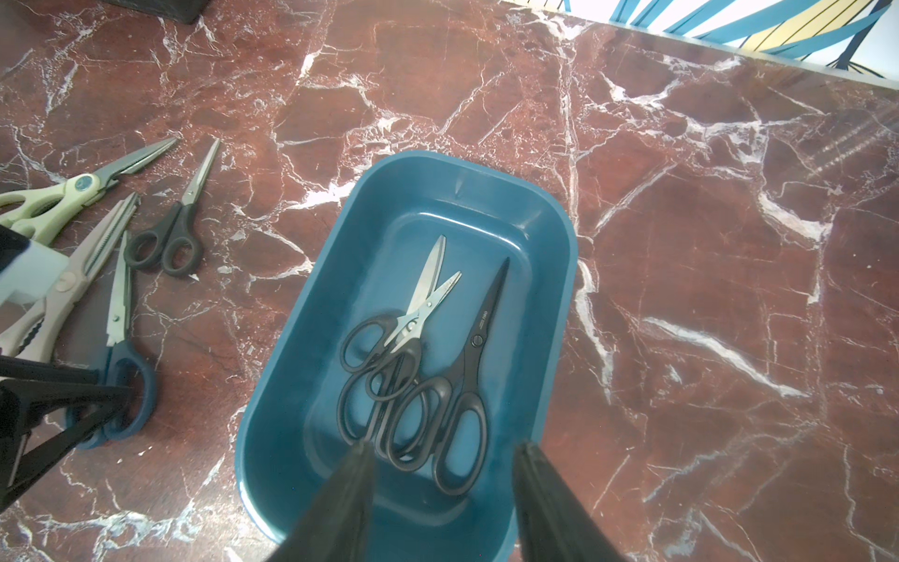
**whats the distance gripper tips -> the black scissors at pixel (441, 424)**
Approx. 14 centimetres.

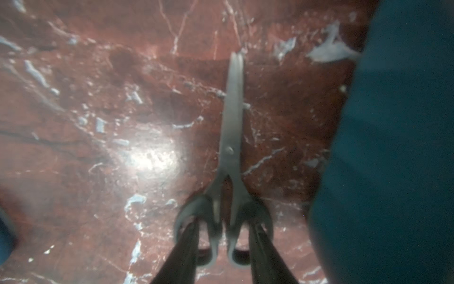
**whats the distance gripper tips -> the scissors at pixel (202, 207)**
Approx. 2 centimetres.

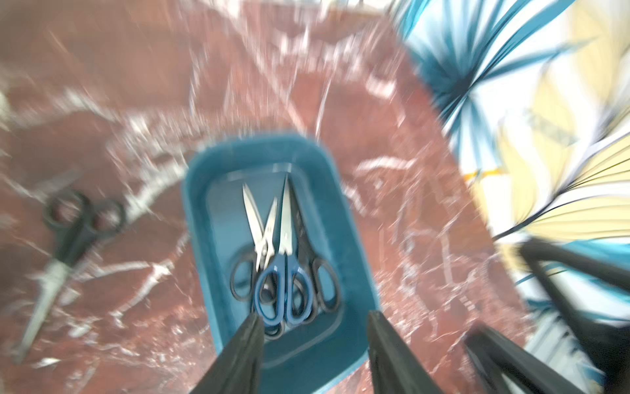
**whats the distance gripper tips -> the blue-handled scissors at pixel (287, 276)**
Approx. 16 centimetres.

